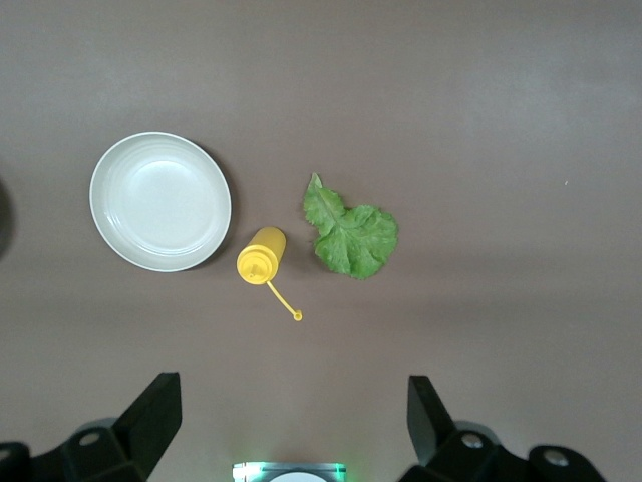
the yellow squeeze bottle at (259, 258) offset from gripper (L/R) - left 5.8 cm
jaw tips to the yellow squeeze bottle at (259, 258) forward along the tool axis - 27.5 cm
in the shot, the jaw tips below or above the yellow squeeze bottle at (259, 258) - below
